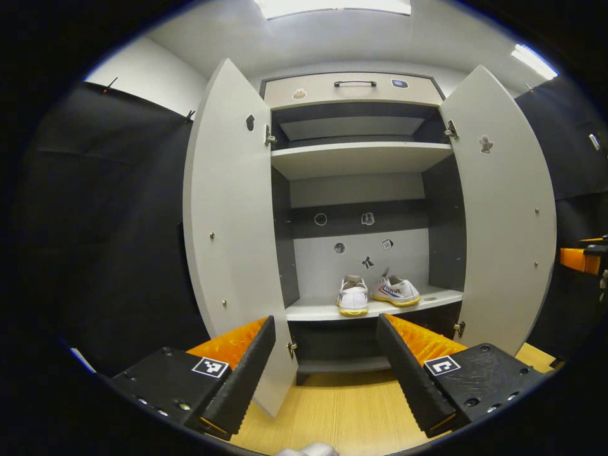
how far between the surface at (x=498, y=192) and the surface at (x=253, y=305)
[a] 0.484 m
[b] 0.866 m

[a] 0.484 m

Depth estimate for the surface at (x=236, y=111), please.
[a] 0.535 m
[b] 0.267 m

[b] 0.267 m

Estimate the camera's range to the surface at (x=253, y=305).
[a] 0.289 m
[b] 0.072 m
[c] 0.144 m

[a] 0.289 m

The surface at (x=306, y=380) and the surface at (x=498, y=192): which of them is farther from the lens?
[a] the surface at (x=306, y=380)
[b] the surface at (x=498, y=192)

[a] the surface at (x=306, y=380)

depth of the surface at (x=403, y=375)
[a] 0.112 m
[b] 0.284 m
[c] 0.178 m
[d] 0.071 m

[d] 0.071 m

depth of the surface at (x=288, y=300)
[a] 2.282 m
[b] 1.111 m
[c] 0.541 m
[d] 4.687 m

[c] 0.541 m

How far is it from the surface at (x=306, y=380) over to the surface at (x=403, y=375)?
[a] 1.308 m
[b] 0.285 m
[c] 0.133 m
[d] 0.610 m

[d] 0.610 m

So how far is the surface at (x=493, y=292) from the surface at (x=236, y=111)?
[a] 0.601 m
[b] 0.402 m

[a] 0.601 m

